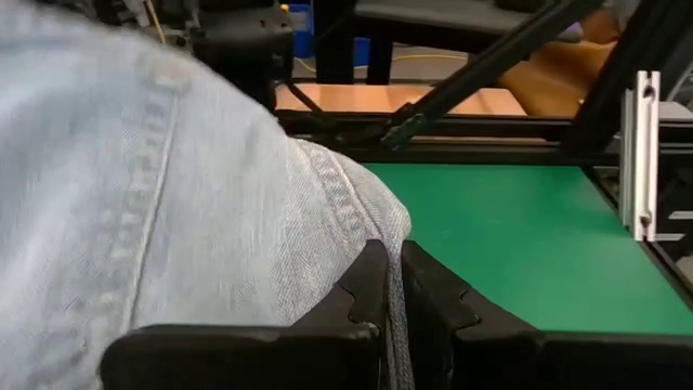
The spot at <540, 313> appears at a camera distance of 10.2 inches.
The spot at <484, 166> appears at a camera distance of 15.1 inches.
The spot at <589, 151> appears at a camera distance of 14.9 inches.
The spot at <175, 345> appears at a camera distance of 1.4 inches.
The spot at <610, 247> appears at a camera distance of 12.1 inches.
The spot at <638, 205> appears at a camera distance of 12.4 inches.
